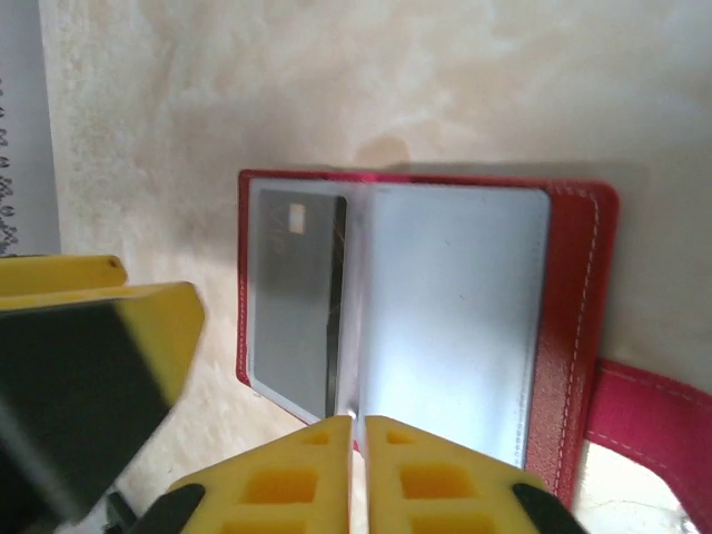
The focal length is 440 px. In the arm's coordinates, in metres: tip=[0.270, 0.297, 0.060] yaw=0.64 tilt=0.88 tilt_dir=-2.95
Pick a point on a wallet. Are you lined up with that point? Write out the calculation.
Wallet: pixel (434, 303)
Spot straight below the gripper: (475, 383)
Error right in the image ≈ -0.015 m
Error up in the image ≈ 0.022 m
Image right, in the arm's axes = (cos(yaw), sin(yaw)) = (cos(0.64), sin(0.64)) = (0.802, 0.597)
Image up, in the arm's axes = (-sin(yaw), cos(yaw)) = (-0.597, 0.802)
Move = error right × image right + error up × image up = -0.015 × (0.802, 0.597) + 0.022 × (-0.597, 0.802) = (-0.025, 0.009) m
Target = tip + move = (0.270, 0.297) + (-0.025, 0.009) = (0.245, 0.306) m
Distance to move = √((-0.025)² + 0.009²) = 0.027 m
Lined up (within 0.02 m)? 0.027 ≥ 0.02, so no
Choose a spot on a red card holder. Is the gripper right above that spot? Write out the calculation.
Red card holder: pixel (584, 206)
Spot straight below the gripper: (475, 383)
Error right in the image ≈ 0.026 m
Error up in the image ≈ 0.049 m
Image right, in the arm's axes = (cos(yaw), sin(yaw)) = (cos(0.64), sin(0.64)) = (0.802, 0.597)
Image up, in the arm's axes = (-sin(yaw), cos(yaw)) = (-0.597, 0.802)
Move = error right × image right + error up × image up = 0.026 × (0.802, 0.597) + 0.049 × (-0.597, 0.802) = (-0.008, 0.055) m
Target = tip + move = (0.270, 0.297) + (-0.008, 0.055) = (0.262, 0.352) m
Distance to move = √((-0.008)² + 0.055²) = 0.056 m
Lined up (within 0.02 m)? 0.056 ≥ 0.02, so no
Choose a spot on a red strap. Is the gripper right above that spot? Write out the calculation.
Red strap: pixel (649, 417)
Spot straight below the gripper: (475, 383)
Error right in the image ≈ 0.041 m
Error up in the image ≈ 0.002 m
Image right, in the arm's axes = (cos(yaw), sin(yaw)) = (cos(0.64), sin(0.64)) = (0.802, 0.597)
Image up, in the arm's axes = (-sin(yaw), cos(yaw)) = (-0.597, 0.802)
Move = error right × image right + error up × image up = 0.041 × (0.802, 0.597) + 0.002 × (-0.597, 0.802) = (0.032, 0.026) m
Target = tip + move = (0.270, 0.297) + (0.032, 0.026) = (0.302, 0.323) m
Distance to move = √(0.032² + 0.026²) = 0.041 m
Lined up (within 0.02 m)? 0.041 ≥ 0.02, so no
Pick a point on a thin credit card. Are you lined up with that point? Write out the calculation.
Thin credit card: pixel (297, 280)
Spot straight below the gripper: (475, 383)
Error right in the image ≈ -0.079 m
Error up in the image ≈ 0.023 m
Image right, in the arm's axes = (cos(yaw), sin(yaw)) = (cos(0.64), sin(0.64)) = (0.802, 0.597)
Image up, in the arm's axes = (-sin(yaw), cos(yaw)) = (-0.597, 0.802)
Move = error right × image right + error up × image up = -0.079 × (0.802, 0.597) + 0.023 × (-0.597, 0.802) = (-0.077, -0.029) m
Target = tip + move = (0.270, 0.297) + (-0.077, -0.029) = (0.193, 0.268) m
Distance to move = √((-0.077)² + (-0.029)²) = 0.082 m
Lined up (within 0.02 m)? 0.082 ≥ 0.02, so no
